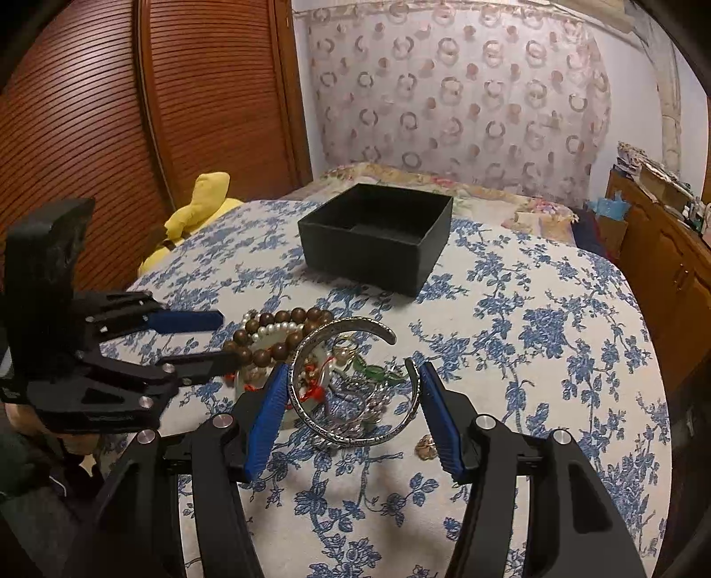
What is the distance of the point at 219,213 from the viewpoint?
2.207 ft

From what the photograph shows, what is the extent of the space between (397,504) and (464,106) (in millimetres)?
2149

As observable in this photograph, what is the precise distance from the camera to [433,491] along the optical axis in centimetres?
12.6

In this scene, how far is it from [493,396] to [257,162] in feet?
4.177

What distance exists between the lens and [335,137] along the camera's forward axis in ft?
6.667

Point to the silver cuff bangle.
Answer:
(355, 383)

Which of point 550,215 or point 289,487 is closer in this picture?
point 289,487

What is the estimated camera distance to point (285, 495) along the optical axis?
13.1 cm

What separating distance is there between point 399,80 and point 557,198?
1462 millimetres

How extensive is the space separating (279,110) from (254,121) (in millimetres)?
189

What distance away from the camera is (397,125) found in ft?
5.822

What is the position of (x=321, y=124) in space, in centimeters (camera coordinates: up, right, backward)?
(150.5, -28.3, -199.1)

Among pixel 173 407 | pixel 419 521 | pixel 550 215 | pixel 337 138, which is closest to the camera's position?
pixel 419 521

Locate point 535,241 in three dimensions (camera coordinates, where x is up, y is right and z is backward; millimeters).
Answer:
(80, 247, -309)

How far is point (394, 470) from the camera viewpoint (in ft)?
0.459

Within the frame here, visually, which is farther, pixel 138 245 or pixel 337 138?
pixel 337 138

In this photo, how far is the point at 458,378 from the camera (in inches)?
7.22

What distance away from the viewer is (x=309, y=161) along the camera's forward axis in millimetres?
2154
